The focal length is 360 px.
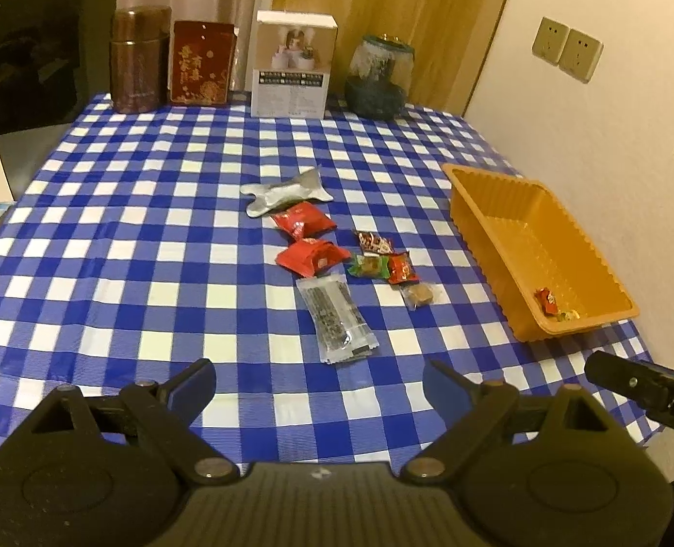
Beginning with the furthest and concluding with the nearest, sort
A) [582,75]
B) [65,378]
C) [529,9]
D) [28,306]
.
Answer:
[529,9] → [582,75] → [28,306] → [65,378]

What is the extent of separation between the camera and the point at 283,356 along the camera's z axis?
29.1 cm

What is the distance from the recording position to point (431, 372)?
0.429 ft

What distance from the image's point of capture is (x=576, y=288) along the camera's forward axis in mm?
431

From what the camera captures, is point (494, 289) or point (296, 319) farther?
point (494, 289)

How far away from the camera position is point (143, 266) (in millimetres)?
318

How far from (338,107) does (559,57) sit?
466 millimetres

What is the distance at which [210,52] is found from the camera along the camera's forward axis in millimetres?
505

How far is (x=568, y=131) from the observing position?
52.8cm

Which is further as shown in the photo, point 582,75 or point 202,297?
point 582,75

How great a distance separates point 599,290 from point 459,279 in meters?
0.216

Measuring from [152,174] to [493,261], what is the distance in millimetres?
434

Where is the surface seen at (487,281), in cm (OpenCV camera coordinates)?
(18.0, 0.9, 40.7)

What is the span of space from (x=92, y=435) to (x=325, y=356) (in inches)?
9.33

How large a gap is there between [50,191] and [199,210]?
0.718 feet

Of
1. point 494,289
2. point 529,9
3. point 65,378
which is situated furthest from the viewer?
point 529,9

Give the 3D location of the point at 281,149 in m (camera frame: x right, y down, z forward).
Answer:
(-0.083, -0.188, 0.522)

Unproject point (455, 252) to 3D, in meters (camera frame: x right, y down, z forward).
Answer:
(0.147, -0.026, 0.433)

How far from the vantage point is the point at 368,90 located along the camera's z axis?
0.619 meters

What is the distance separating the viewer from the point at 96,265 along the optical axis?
30.3 centimetres

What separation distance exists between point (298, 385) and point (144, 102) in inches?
21.81

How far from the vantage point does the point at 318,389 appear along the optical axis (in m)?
0.276

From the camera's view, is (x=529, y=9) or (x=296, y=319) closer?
(x=296, y=319)
